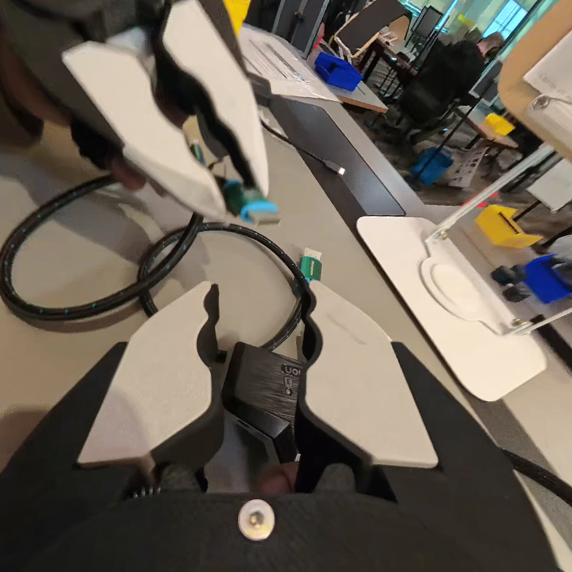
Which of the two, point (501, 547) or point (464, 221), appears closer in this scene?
point (501, 547)

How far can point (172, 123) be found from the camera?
0.188 meters

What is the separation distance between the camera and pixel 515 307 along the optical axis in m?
1.393

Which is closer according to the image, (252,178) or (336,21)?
(252,178)

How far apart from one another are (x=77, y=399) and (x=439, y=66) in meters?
4.266

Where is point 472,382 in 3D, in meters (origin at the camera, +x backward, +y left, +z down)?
(-0.286, -0.166, 0.087)

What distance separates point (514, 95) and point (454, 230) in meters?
1.415

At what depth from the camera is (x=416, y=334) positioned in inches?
11.71

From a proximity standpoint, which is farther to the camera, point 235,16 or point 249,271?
point 235,16

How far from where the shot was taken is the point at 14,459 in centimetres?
5.7

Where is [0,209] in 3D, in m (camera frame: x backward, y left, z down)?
(-0.189, 0.184, -0.049)

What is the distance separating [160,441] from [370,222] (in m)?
0.356

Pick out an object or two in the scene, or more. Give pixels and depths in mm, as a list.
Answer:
- black brushed-metal switch box (263,391): 156 mm

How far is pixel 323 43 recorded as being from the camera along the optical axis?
103.13 inches

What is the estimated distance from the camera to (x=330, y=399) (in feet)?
0.244

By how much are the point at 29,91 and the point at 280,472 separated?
0.780ft

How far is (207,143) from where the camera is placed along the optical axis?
0.660ft

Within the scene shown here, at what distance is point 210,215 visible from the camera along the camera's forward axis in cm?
15.7
